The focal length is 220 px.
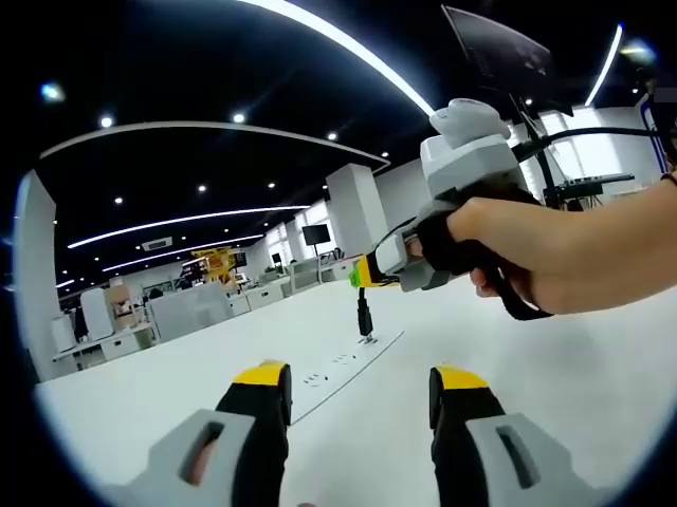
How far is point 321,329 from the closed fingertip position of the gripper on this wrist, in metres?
0.271

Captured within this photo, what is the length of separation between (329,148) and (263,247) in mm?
3348

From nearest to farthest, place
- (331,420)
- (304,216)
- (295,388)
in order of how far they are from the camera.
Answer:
(331,420), (295,388), (304,216)

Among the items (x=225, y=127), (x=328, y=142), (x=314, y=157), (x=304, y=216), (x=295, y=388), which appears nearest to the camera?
(x=295, y=388)

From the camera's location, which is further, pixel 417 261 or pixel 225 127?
pixel 225 127

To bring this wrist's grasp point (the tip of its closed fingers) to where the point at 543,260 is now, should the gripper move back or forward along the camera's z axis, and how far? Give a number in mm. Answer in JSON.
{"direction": "back", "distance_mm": 37}

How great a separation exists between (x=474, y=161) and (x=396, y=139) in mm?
4486

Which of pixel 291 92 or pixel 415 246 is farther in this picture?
pixel 291 92

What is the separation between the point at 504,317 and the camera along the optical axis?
0.694 ft

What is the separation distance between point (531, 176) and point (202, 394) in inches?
198.68

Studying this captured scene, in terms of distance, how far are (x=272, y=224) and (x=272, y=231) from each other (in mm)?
244

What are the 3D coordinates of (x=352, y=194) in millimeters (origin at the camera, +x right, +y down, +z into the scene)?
(-53, -1288, 4241)

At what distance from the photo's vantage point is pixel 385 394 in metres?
0.156

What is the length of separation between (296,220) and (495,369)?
5.931 meters

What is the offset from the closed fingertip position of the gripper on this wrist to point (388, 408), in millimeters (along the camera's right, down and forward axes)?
(27, 59, 14)

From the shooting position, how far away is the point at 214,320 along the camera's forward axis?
992 mm

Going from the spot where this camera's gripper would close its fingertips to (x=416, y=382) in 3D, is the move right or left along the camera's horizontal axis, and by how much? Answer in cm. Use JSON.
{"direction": "right", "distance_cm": 5.3}

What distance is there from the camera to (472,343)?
18.8 cm

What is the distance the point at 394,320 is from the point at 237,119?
2.639 m

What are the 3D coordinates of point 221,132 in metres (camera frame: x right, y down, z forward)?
(-1.807, -1.731, 2.243)

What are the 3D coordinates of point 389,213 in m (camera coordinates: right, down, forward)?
(0.863, -1.178, 5.494)

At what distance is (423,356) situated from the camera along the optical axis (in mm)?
199

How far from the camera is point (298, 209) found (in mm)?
5754

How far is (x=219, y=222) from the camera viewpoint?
15.611ft

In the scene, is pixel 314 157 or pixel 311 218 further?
pixel 311 218

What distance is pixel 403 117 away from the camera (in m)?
3.129

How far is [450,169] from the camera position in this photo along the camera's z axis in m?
0.125
